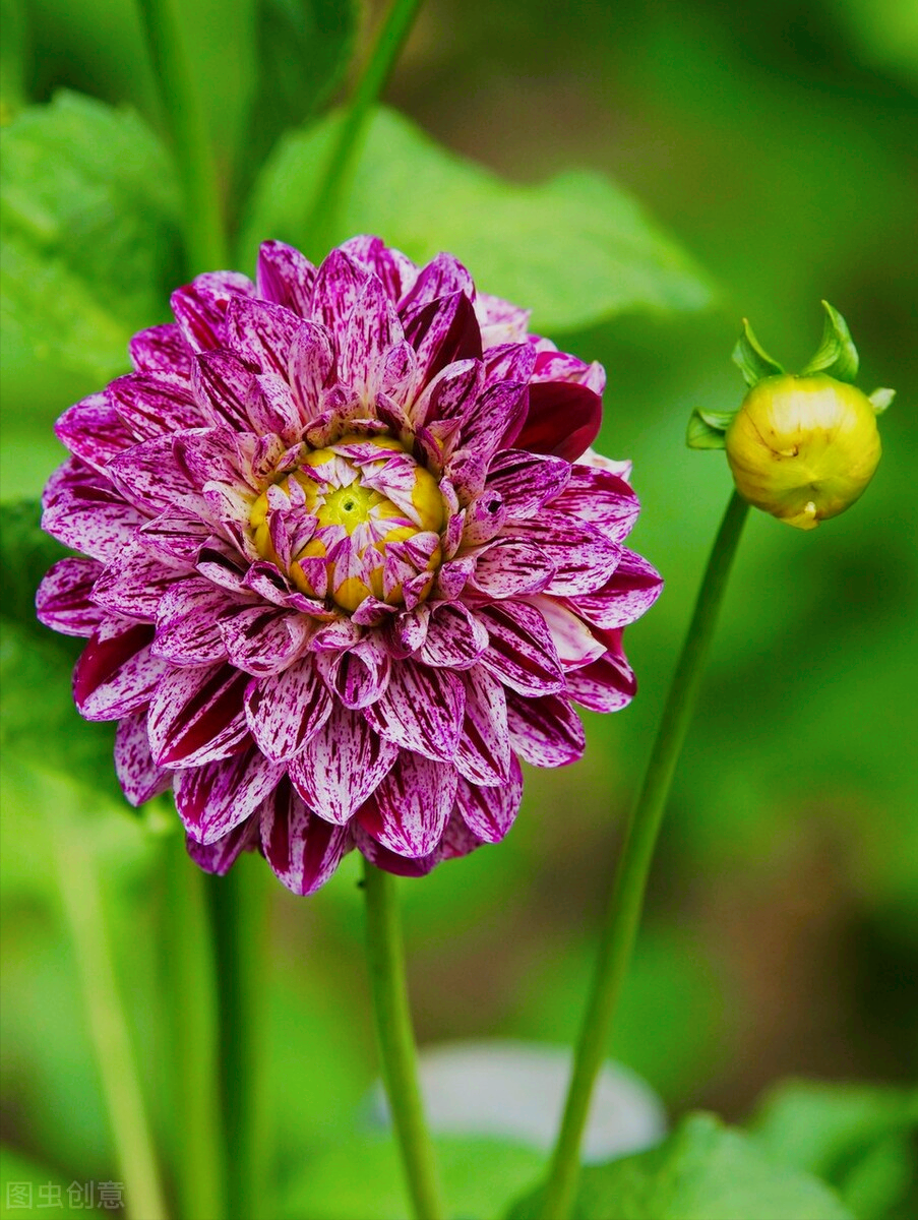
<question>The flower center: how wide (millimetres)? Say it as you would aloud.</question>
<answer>twenty-seven millimetres</answer>
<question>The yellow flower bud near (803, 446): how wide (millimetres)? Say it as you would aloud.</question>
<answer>twenty-two millimetres</answer>
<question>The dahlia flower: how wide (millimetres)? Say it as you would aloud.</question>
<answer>ninety-four millimetres</answer>
